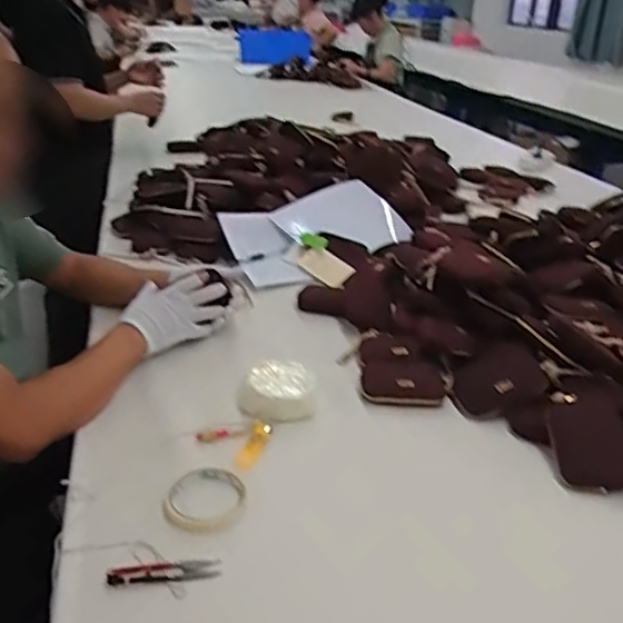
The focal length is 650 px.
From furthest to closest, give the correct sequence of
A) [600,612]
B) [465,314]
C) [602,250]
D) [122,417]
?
1. [602,250]
2. [465,314]
3. [122,417]
4. [600,612]

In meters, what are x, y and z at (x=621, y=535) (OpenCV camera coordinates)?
(0.340, 0.246, 0.716)

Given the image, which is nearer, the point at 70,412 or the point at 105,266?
the point at 70,412

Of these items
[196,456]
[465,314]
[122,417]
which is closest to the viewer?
[196,456]

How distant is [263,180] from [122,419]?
0.86 metres

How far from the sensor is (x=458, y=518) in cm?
74.7

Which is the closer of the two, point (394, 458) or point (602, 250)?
point (394, 458)

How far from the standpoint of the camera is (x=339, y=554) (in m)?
0.69

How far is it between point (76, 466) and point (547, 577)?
21.42 inches

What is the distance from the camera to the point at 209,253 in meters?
1.33

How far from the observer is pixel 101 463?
76.6 centimetres

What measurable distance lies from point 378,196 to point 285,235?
387 millimetres

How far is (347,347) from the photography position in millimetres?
1041

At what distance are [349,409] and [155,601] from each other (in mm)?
359

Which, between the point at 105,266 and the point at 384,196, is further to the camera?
the point at 384,196

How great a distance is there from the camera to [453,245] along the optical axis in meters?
1.16

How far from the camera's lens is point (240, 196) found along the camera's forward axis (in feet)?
4.90

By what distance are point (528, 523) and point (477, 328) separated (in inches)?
13.44

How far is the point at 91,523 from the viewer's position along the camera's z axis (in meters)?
0.69

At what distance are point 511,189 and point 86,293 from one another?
1.28 m

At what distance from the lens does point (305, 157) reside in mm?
1668

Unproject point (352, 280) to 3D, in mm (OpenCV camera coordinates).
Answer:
(78, -59, 1261)

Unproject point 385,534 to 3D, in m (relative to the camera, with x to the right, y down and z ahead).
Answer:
(0.081, 0.244, 0.715)
